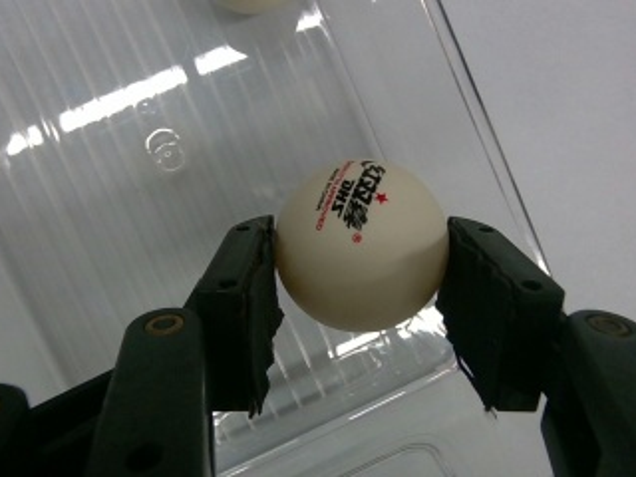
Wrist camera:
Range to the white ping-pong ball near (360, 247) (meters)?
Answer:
About 0.088 meters.
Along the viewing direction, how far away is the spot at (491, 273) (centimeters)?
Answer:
About 8.0 centimeters.
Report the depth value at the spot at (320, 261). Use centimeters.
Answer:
About 9.0 centimeters.
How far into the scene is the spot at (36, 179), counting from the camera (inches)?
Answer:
About 6.3 inches.
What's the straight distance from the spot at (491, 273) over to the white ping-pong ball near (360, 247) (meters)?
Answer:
About 0.025 meters.
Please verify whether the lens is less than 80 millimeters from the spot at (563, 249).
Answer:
No.
